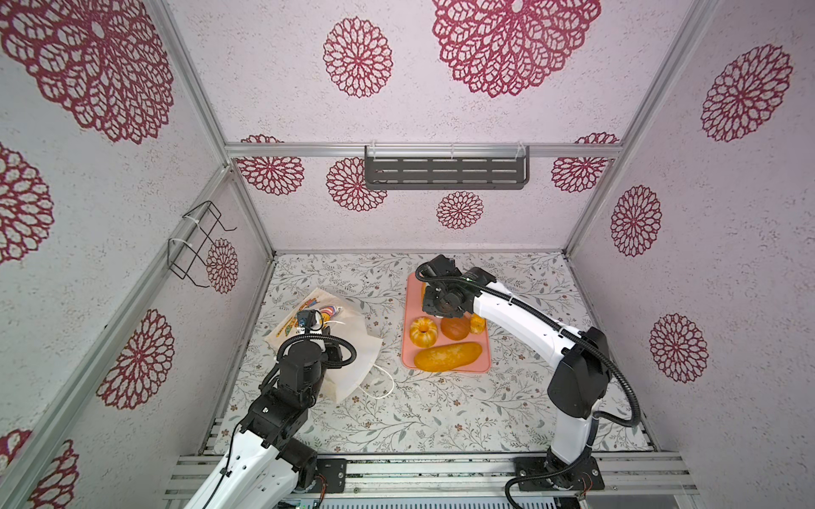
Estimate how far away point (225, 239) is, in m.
0.992
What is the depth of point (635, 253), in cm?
94.1
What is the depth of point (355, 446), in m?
0.806
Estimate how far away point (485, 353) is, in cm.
95.8
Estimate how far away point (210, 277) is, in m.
0.916
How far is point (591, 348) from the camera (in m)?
0.459
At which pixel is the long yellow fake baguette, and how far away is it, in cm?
(440, 359), 89.6 cm
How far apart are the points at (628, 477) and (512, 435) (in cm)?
27.9
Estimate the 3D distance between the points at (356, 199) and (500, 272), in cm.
58.9
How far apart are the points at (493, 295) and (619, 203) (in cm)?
72.9
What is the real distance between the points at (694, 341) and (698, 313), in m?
0.068
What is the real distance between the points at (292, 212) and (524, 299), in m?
0.884
